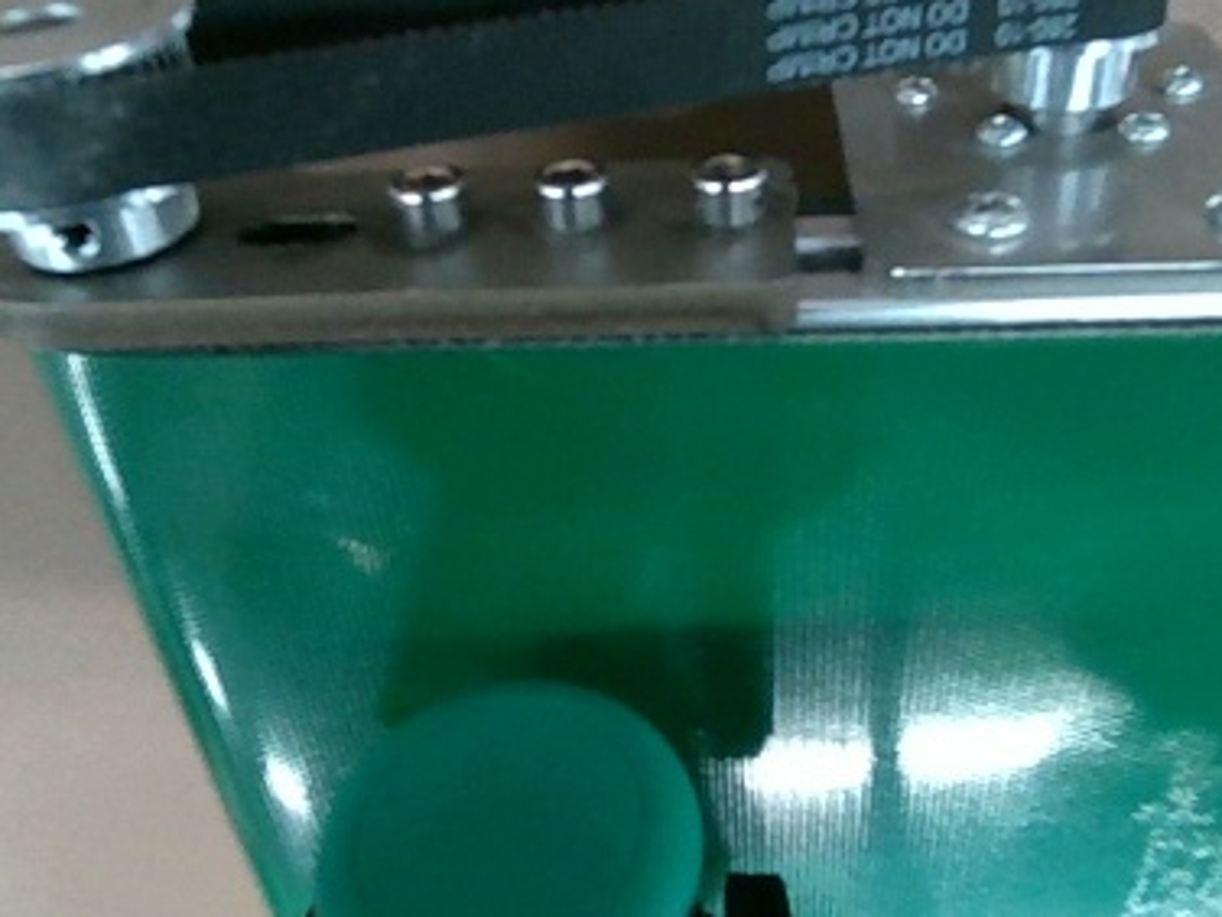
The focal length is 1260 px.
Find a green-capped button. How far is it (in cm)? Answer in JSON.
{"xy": [511, 847], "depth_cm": 12.5}
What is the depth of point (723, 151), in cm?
16.8
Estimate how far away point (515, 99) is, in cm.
11.6
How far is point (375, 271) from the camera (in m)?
0.119
